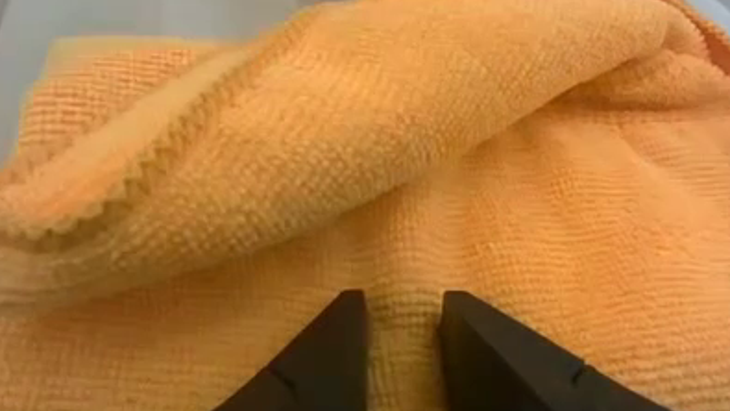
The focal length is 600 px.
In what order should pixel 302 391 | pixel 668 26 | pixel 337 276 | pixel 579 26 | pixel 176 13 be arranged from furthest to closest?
pixel 176 13, pixel 668 26, pixel 579 26, pixel 337 276, pixel 302 391

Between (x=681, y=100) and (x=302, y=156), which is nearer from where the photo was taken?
(x=302, y=156)

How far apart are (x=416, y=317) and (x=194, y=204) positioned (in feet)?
0.144

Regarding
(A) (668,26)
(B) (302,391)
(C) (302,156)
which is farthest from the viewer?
(A) (668,26)

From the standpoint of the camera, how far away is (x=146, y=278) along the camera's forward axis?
87 mm

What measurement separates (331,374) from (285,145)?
0.036 meters

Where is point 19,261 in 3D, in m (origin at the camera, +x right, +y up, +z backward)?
(-0.047, -0.008, -0.080)

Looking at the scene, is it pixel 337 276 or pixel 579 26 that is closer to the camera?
pixel 337 276

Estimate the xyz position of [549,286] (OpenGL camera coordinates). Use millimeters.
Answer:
(35, -15, -116)

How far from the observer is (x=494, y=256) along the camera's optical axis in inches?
4.65

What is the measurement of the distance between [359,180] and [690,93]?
110 millimetres

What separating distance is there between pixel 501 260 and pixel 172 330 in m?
0.063

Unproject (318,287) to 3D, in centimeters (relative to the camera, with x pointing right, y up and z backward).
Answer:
(-0.9, -1.5, -10.9)

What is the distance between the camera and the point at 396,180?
0.342ft

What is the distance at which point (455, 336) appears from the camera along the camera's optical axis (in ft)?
0.319

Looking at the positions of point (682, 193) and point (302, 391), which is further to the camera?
point (682, 193)

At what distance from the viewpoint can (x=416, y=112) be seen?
10.3 cm

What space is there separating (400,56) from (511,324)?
0.050 m

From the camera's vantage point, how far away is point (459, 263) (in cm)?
11.5

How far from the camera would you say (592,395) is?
0.067 m

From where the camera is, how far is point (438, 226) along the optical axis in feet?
0.390

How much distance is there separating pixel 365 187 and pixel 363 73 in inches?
0.78

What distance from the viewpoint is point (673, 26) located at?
16.0 cm
